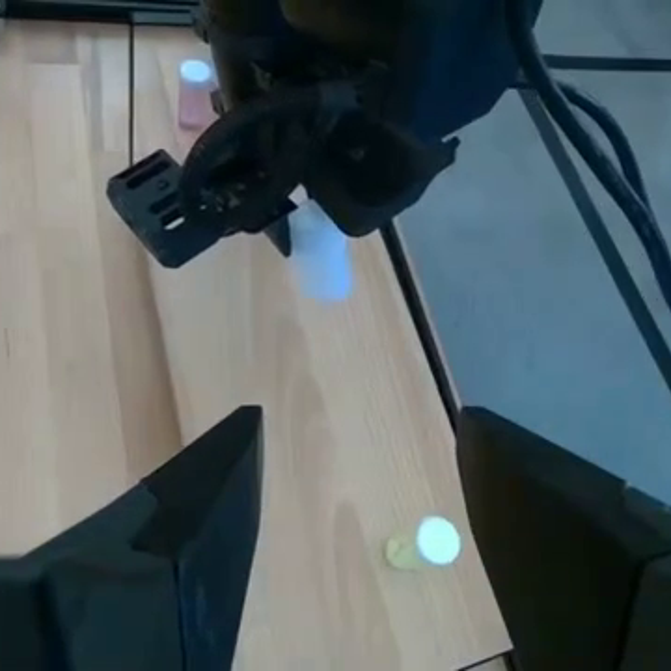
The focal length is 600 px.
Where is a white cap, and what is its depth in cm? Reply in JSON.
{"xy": [438, 539], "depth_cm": 34.9}
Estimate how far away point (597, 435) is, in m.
1.600
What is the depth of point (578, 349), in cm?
171.2
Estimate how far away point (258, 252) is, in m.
0.482
